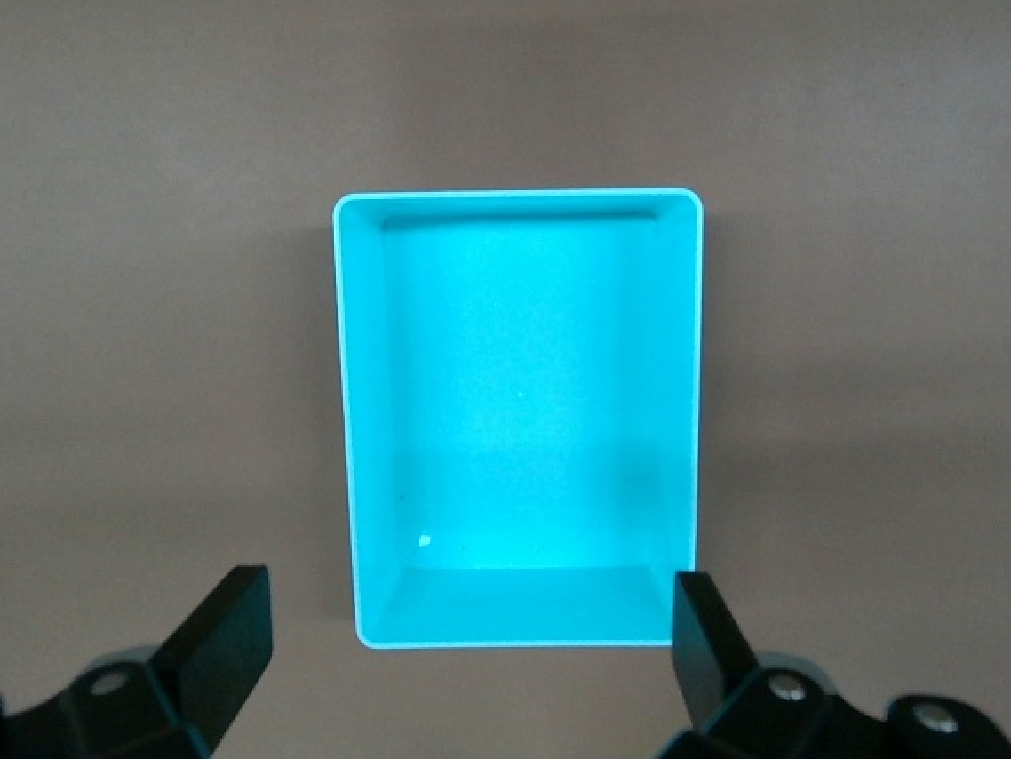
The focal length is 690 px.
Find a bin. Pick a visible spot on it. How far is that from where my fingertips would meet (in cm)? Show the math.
Where the fingertips would meet: pixel (478, 585), depth ~ 16.4 cm
Bin: pixel (519, 201), depth ~ 47.0 cm
Ahead = object depth - fingertip depth = 47.0 - 16.4 = 30.6 cm
Right of the fingertips ~ 0.8 cm
Down from the fingertips ~ -15.1 cm
Distance = sqrt(ahead**2 + right**2 + down**2) = sqrt(30.6**2 + 0.8**2 + (-15.1)**2) = 34.1 cm
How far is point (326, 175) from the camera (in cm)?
53.3
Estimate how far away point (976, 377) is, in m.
0.547
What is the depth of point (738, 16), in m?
0.515
